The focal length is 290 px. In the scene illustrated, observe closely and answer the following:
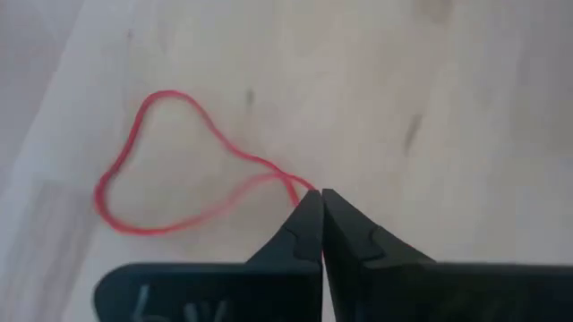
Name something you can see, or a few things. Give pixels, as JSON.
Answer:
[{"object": "red rubber band", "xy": [170, 170]}]

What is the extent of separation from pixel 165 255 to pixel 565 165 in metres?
0.217

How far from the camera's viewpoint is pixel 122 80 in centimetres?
14.2

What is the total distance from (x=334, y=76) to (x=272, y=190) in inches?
2.66

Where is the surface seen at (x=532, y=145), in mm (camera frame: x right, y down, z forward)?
(137, -7, 159)

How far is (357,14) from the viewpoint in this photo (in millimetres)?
157

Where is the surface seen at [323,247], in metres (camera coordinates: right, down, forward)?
(0.011, 0.026, 0.084)

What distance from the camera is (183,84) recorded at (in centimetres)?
14.5

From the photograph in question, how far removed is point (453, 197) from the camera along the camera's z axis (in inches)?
5.96

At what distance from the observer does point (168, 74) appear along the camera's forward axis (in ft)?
0.475

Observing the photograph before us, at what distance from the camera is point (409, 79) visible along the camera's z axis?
6.14 inches

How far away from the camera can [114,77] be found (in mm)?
142

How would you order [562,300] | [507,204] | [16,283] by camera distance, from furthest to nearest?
[507,204]
[16,283]
[562,300]

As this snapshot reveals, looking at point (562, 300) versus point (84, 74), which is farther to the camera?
point (84, 74)

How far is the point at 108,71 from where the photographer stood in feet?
0.467

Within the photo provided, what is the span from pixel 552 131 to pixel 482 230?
0.071 metres

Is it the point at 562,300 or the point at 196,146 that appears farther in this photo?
the point at 196,146

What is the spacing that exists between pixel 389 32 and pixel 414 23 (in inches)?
0.65
